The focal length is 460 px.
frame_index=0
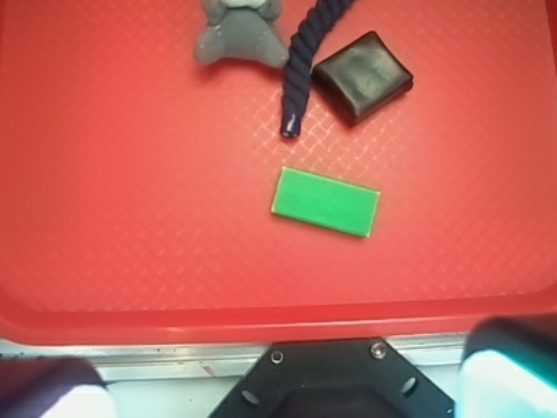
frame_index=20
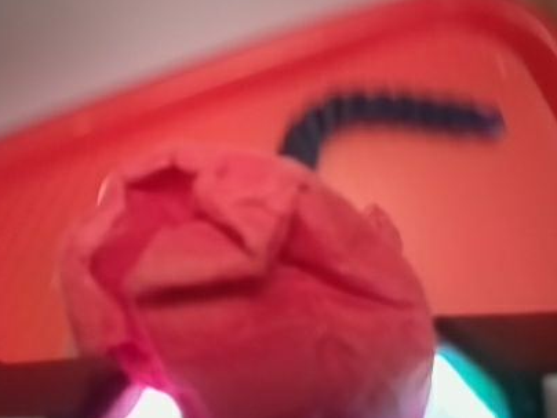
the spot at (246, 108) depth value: 0.213 meters
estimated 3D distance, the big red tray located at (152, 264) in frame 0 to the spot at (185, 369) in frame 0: 0.069 meters
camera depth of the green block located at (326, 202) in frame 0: 0.279 meters
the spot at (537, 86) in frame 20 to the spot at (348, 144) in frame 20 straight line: 0.100 meters
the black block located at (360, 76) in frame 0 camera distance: 0.271 meters
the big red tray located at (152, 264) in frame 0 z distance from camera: 0.285 meters
